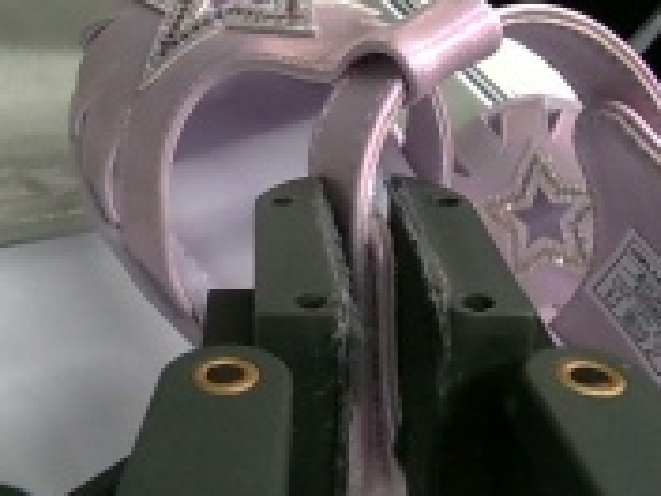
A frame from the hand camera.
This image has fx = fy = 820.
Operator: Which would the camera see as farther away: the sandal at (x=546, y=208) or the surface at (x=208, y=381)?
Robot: The sandal at (x=546, y=208).
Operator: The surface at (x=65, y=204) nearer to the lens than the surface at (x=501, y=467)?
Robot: No.
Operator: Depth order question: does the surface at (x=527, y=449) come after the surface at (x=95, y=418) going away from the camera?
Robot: No.
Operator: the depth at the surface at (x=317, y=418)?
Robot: 8.1cm.
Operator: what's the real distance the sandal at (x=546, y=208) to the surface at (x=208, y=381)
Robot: 21.3cm.
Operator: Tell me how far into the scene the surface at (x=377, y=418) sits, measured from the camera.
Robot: 9.3cm.
